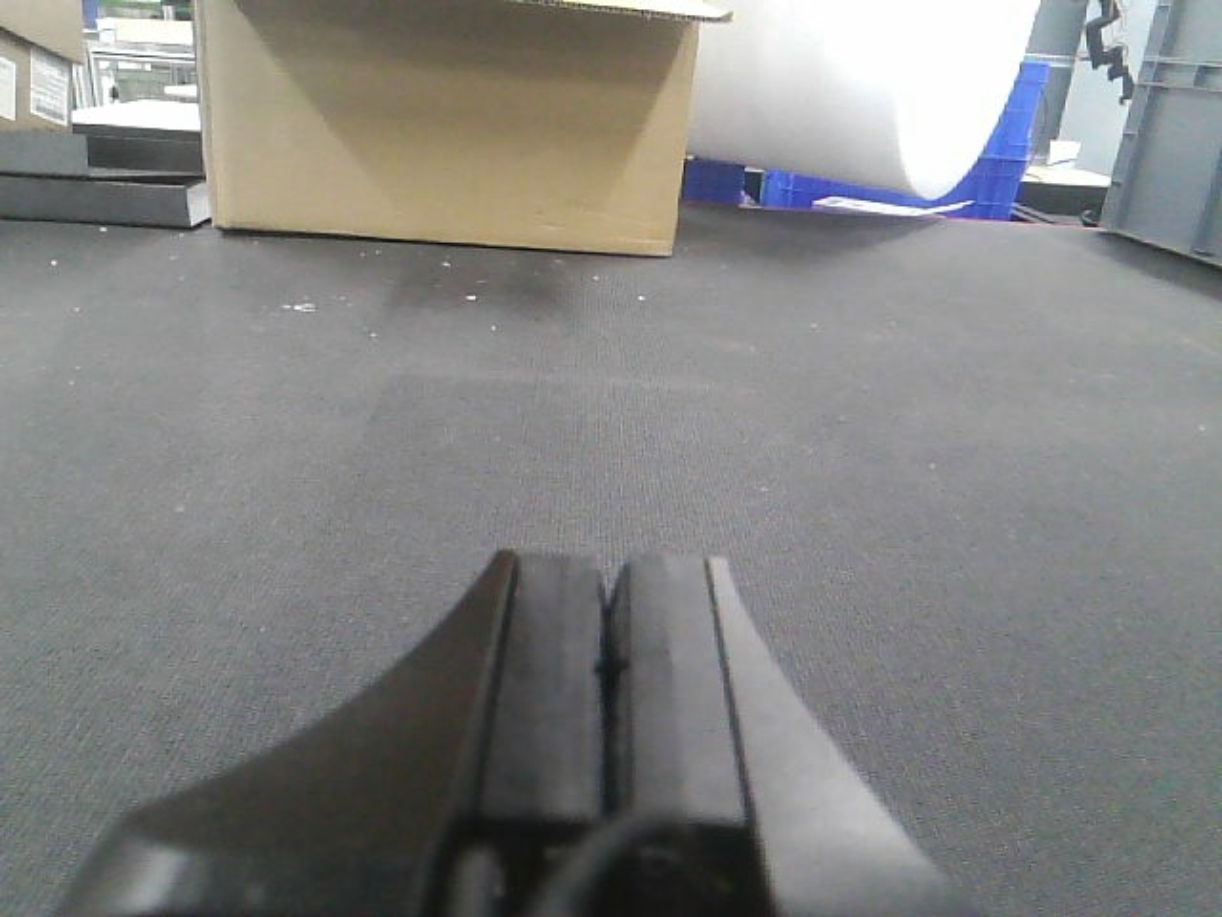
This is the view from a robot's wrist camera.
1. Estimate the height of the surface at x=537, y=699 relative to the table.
15.4 centimetres
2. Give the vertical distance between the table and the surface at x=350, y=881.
16.3 centimetres
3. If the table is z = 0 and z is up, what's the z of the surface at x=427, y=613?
0.0 centimetres
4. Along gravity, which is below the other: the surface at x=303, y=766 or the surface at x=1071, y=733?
the surface at x=1071, y=733
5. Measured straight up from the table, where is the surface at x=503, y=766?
15.5 centimetres
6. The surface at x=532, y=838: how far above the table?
15.3 centimetres
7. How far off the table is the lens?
21.0 centimetres
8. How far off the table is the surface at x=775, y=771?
15.6 centimetres
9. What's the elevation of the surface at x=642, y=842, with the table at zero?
15.5 centimetres
